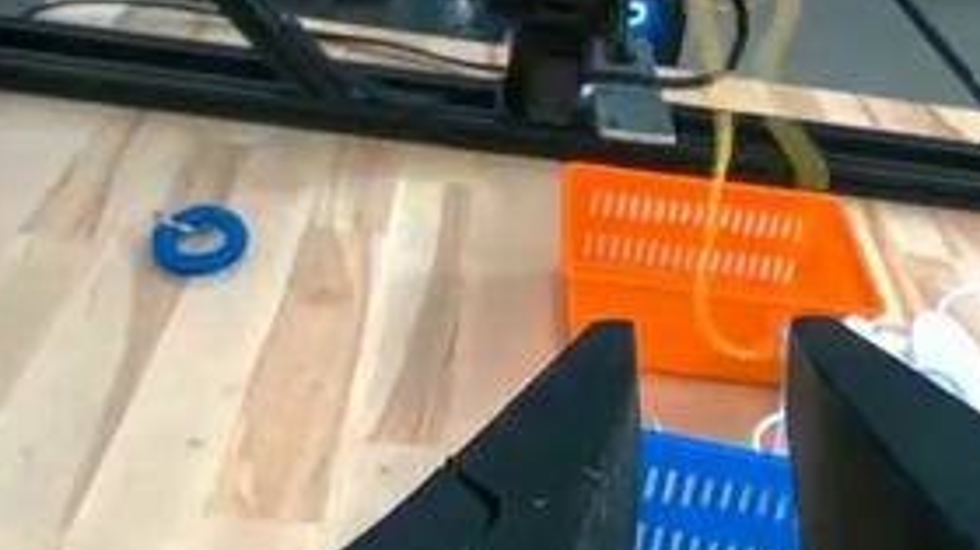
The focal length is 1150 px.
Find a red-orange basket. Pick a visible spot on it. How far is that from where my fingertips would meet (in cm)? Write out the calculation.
Where the fingertips would meet: at (739, 390), depth ≈ 10.9 cm
Red-orange basket: at (792, 271), depth ≈ 62.9 cm
Forward = object depth − fingertip depth = 62.9 − 10.9 = 52.0 cm
Right of the fingertips ≈ 7.9 cm
Down from the fingertips ≈ 2.3 cm
Total distance = √(forward² + right² + down²) = √(52.0² + 7.9² + 2.3²) = 52.6 cm
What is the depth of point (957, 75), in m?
3.277
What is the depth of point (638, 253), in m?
0.620
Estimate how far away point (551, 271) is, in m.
0.615
